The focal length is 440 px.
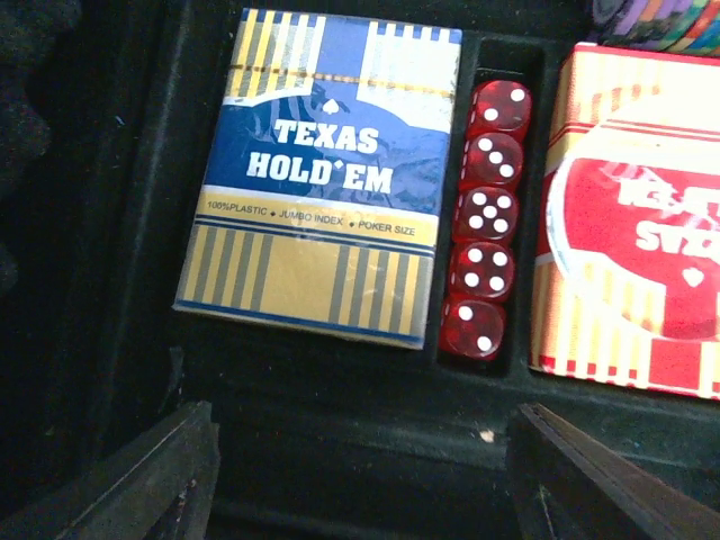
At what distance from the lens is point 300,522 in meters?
0.113

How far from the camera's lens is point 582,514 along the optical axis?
6.4cm

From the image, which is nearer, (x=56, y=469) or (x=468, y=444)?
(x=56, y=469)

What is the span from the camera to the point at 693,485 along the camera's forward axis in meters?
0.124

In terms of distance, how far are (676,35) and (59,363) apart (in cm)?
18.3

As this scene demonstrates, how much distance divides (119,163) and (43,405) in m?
0.063

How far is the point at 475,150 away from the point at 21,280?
0.402ft

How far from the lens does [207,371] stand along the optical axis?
129 mm

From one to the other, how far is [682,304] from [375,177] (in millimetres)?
83

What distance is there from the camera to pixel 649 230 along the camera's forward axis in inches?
4.27

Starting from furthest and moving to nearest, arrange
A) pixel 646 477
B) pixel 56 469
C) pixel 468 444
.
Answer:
pixel 468 444 → pixel 56 469 → pixel 646 477

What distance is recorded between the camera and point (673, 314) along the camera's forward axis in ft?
0.351

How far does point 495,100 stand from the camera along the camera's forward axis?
0.126 meters

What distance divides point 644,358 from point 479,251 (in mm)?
49

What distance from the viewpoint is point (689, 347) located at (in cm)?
10.9

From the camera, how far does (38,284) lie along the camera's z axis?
10.7 cm

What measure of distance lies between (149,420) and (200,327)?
0.094 ft

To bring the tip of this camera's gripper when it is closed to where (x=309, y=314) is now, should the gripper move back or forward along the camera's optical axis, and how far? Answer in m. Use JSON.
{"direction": "forward", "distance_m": 0.019}

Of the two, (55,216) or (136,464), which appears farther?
(55,216)

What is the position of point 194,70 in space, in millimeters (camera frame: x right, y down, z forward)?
(-45, -56, 121)

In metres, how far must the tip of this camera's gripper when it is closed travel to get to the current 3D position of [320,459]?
0.038

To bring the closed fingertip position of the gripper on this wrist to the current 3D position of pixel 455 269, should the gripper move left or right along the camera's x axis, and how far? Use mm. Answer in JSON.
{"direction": "right", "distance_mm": 26}

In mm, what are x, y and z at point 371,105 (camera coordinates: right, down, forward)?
(4, -45, 120)

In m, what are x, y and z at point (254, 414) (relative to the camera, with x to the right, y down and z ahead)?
(-0.030, 0.042, 0.129)

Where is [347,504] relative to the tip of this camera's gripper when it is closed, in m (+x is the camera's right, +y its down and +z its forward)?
(-0.004, 0.027, 0.022)

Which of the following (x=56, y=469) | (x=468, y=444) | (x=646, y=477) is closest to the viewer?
(x=646, y=477)

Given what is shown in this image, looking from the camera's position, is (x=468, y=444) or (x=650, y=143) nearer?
(x=650, y=143)
